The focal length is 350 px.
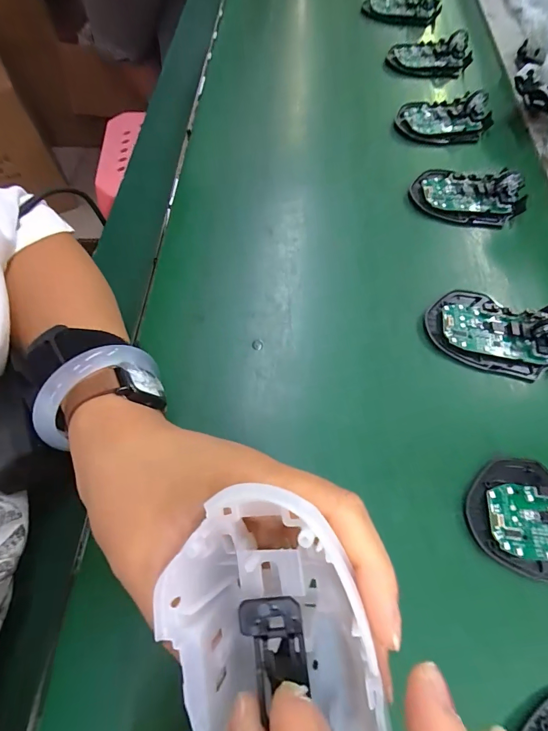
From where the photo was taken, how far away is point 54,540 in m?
0.217

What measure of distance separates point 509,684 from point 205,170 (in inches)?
36.53

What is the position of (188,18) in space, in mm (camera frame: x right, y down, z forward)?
(-100, -409, 416)

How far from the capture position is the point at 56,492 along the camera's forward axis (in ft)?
0.714

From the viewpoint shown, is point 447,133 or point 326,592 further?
point 447,133

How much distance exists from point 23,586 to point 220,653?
0.154 m

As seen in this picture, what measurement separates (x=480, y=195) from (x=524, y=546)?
317 mm

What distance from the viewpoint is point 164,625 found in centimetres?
11.6

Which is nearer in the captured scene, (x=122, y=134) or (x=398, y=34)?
(x=398, y=34)

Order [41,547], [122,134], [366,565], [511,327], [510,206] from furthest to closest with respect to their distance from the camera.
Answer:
[122,134] → [510,206] → [511,327] → [41,547] → [366,565]

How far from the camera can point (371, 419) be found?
0.865 feet

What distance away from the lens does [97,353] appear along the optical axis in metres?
0.178

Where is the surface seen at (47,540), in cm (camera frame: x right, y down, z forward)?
(-13.9, 10.7, 21.6)

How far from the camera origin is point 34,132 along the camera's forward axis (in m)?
1.223

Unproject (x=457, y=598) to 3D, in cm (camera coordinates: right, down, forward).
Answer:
(11.4, 14.5, 21.9)

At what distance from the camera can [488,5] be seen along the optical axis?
0.661m

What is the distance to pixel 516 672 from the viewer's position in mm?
204

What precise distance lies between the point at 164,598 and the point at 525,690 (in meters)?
0.223

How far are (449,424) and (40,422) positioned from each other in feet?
0.876

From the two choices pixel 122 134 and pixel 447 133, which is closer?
pixel 447 133

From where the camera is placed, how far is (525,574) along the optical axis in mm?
223

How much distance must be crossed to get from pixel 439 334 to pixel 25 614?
1.112 feet

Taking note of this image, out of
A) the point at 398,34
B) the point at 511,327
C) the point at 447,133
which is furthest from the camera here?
the point at 398,34
